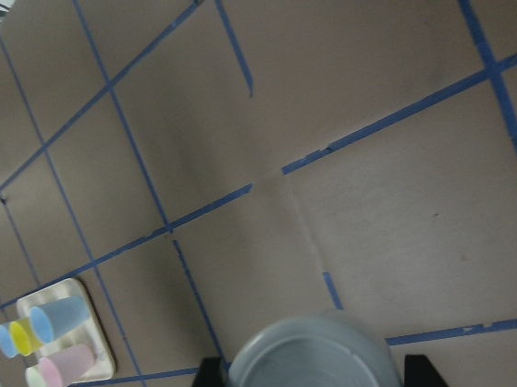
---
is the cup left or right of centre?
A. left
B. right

A

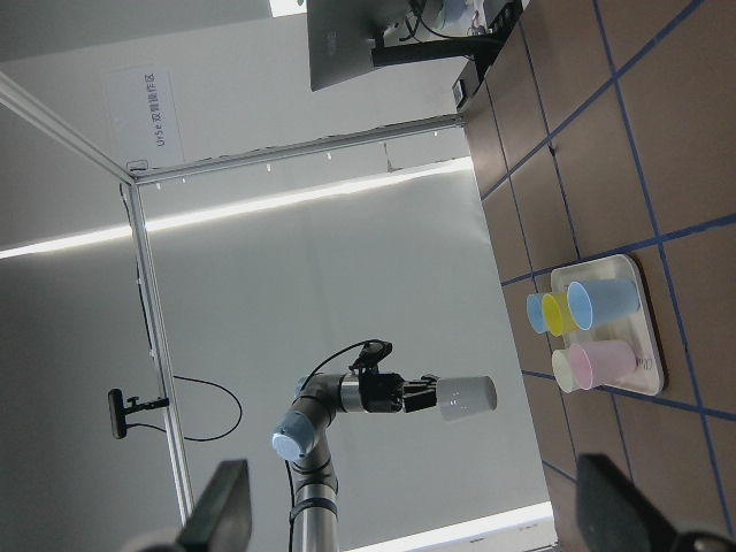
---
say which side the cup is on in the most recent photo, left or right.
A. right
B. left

A

